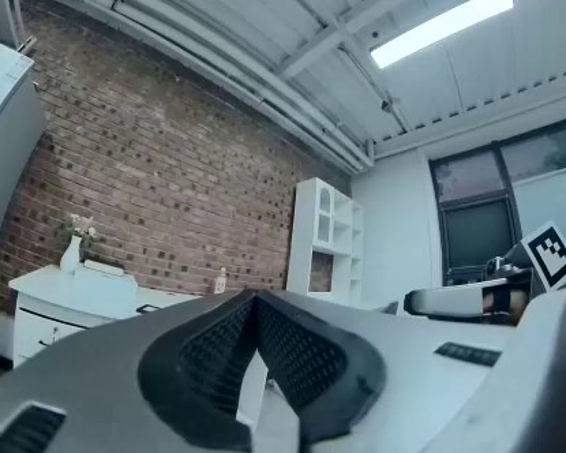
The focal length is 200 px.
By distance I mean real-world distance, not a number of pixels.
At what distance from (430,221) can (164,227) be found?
272.7cm

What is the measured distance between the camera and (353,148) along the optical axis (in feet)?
7.80

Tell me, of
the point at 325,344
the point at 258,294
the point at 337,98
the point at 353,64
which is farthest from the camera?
the point at 337,98

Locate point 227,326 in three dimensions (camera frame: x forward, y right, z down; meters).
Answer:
(0.091, -0.024, 0.047)

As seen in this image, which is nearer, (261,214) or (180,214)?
(180,214)

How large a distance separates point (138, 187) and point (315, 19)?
1971 millimetres

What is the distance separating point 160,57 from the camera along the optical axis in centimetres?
116.6

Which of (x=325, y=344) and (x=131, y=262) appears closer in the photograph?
(x=325, y=344)

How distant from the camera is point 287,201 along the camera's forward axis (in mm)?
2110

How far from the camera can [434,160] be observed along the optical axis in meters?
2.54

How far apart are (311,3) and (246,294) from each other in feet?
6.57

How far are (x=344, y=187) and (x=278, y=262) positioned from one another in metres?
1.65

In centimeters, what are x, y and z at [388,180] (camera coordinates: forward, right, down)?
(267.8, 146.8, -58.3)

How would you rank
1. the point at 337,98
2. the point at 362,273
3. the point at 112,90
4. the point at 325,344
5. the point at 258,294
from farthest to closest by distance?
1. the point at 362,273
2. the point at 337,98
3. the point at 112,90
4. the point at 258,294
5. the point at 325,344

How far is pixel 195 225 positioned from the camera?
1430mm

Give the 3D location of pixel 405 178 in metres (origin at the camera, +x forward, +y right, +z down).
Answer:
(2.516, 1.650, -0.582)

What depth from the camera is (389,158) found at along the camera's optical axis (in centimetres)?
271.3

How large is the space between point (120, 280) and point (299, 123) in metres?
2.15

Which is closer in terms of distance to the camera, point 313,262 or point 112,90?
point 112,90

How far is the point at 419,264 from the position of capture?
2229 mm

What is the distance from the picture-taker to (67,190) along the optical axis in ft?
2.72

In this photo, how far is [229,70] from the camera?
1.37m

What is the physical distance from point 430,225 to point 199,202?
8.186ft
